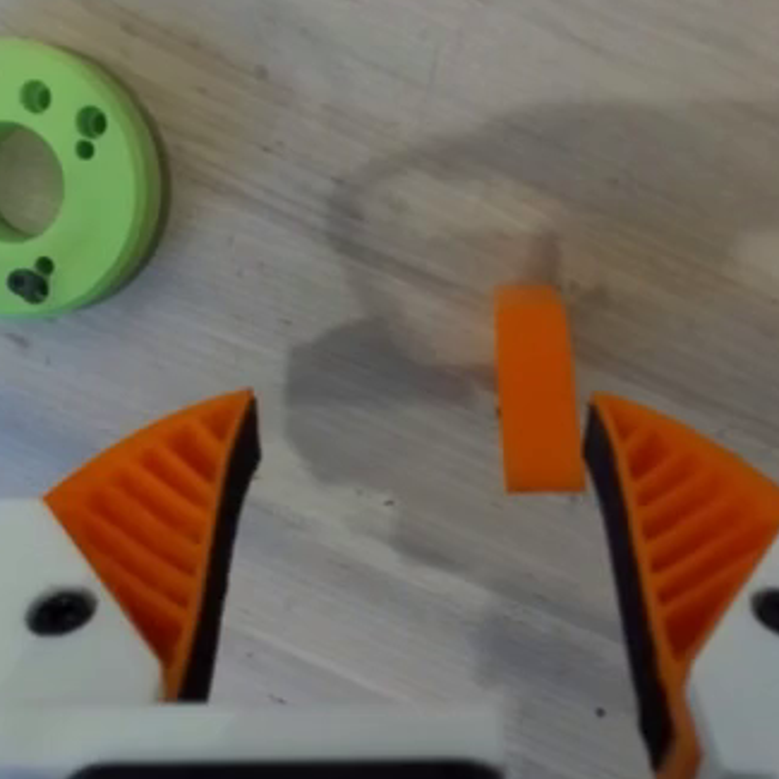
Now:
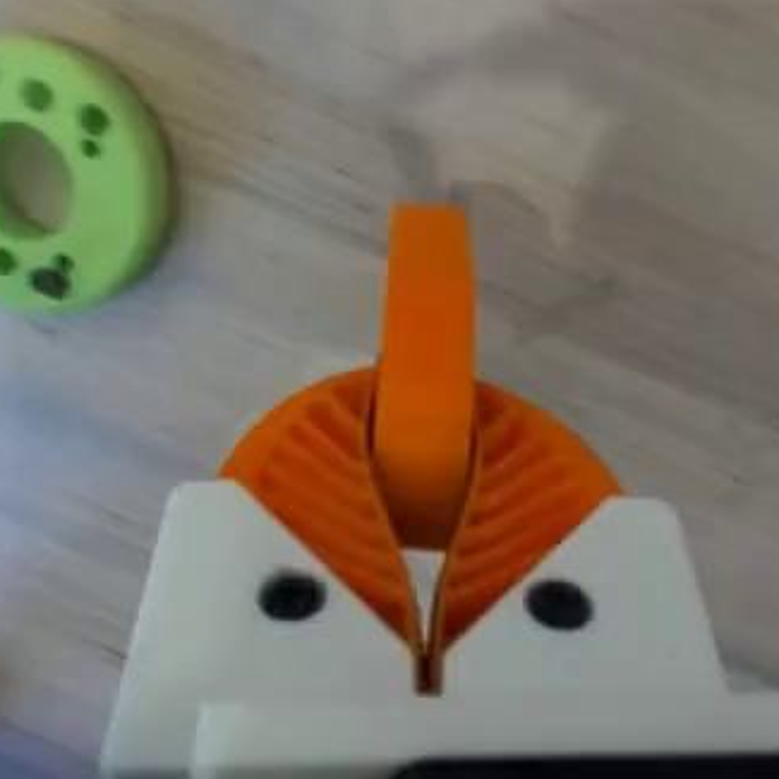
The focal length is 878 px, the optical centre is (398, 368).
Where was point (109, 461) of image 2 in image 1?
hidden
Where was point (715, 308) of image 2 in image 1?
[705, 318]
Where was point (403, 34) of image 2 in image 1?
[402, 41]
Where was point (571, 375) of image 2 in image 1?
hidden
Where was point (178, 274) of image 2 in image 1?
[162, 280]
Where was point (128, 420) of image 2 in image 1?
[101, 435]
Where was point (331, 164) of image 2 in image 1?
[326, 169]
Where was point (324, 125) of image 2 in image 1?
[320, 130]
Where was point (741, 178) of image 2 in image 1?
[731, 190]
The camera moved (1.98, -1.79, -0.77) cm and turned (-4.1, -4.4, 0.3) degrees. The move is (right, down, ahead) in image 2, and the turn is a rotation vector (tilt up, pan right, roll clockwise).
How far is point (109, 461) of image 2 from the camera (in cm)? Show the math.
In image 1: hidden, so can't triangulate
Depth ≈ 33.8 cm
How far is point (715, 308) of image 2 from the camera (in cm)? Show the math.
In image 1: (705, 318)
Lens distortion: small
Without the rotation = (705, 318) rotated by (4.1, 4.4, -0.3) degrees = (785, 250)
Parallax in x = 785 - 715 = 70 px
Pixels from centre = 785 - 398 = 387 px
Depth = (focal length × move right - pixels from centre × move ahead) / parallax = (878 × 1.98 - 387 × (-0.77)) / 70 = (1738.44 - (-297.99)) / 70 = 2036.43 / 70 = 29.1 cm
